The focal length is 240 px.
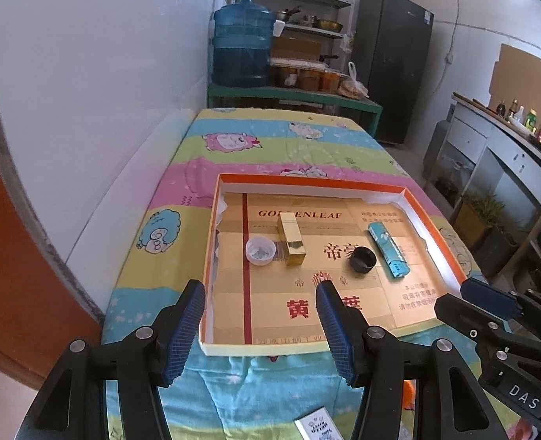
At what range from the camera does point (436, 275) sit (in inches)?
10.31

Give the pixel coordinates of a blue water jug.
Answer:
[241, 47]

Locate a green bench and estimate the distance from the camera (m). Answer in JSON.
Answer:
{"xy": [294, 96], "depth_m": 0.953}

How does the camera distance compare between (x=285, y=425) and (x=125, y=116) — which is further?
(x=125, y=116)

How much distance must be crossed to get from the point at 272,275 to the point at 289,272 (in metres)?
0.019

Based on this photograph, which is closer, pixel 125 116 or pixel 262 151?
pixel 125 116

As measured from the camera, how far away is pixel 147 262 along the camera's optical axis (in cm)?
23.3

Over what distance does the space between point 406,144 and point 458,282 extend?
2403 millimetres

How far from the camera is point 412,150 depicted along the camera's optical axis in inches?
81.91

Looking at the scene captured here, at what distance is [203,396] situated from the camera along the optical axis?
0.481ft

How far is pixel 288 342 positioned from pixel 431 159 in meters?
1.896

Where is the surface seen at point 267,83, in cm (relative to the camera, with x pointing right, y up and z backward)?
(-0.8, 61.5, -97.1)

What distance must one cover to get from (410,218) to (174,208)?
353 millimetres

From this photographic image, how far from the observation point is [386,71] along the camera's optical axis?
5.300 feet

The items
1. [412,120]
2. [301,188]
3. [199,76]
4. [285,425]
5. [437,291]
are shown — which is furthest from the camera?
[412,120]

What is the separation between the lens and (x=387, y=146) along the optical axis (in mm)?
2059

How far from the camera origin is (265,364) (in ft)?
0.571

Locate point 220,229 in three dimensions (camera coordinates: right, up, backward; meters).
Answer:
(-0.057, -0.011, -0.275)

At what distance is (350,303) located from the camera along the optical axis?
22.6 cm
